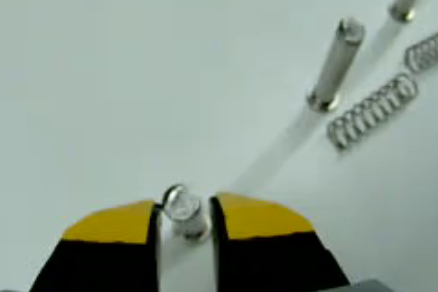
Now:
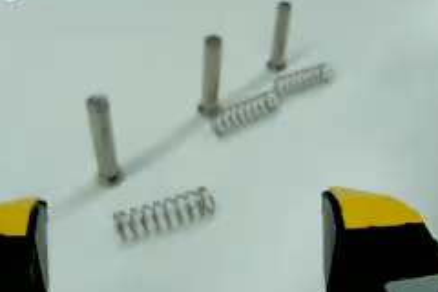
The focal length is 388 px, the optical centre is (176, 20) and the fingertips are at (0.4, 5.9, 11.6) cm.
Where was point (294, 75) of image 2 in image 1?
[429, 40]
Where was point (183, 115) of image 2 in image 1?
[288, 115]
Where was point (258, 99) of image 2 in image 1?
[388, 90]
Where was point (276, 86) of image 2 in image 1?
[407, 60]
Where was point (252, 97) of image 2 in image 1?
[380, 87]
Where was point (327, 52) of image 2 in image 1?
out of view
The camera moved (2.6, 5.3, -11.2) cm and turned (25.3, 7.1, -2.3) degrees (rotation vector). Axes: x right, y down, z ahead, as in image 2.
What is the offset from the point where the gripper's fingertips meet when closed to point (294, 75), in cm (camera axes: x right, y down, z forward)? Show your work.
Same point in image 1: (429, 40)
Lens distortion: significant, but it mostly cancels in the depth
Without the rotation = (429, 40) rotated by (-25.3, -7.1, 2.3) degrees = (388, 230)
Disparity in y = 230 - 75 = 155 px
Pixels from centre = 230 - 20 = 210 px
Depth = (focal length * move down - pixels from centre * move ahead) / disparity = (388 * 5.3 - 210 * (-11.2)) / 155 = (2056.4 - (-2352)) / 155 = 4408.4 / 155 = 28.4 cm
Right of the camera ~ 9.1 cm
Down from the camera ~ 4.2 cm
From the fingertips = (right, down, depth) - fingertips = (9.1, 4.2, 28.4) - (0.4, 5.9, 11.6) = (8.7, -1.7, 16.8) cm
If I closed now, would that point be between the fingertips? no
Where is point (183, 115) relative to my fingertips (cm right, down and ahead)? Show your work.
Same point in image 1: (288, 115)
Lens distortion: small
Without the rotation = (288, 115) rotated by (-25.3, -7.1, 2.3) degrees = (249, 333)
Disparity in y = 333 - 115 = 218 px
Pixels from centre = 333 - 20 = 313 px
Depth = (focal length * move down - pixels from centre * move ahead) / disparity = (388 * 5.3 - 313 * (-11.2)) / 218 = (2056.4 - (-3505.6)) / 218 = 5562 / 218 = 25.5 cm
Right of the camera = (x - centre x) * depth / focal length = (183 - 176) * 25.5 / 388 = 0.5 cm
Down from the camera = (y - centre y) * depth / focal length = (115 - 20) * 25.5 / 388 = 6.2 cm
From the fingertips = (right, down, depth) - fingertips = (0.5, 6.2, 25.5) - (0.4, 5.9, 11.6) = (0.1, 0.3, 13.9) cm
If I closed now, would that point be between the fingertips? no
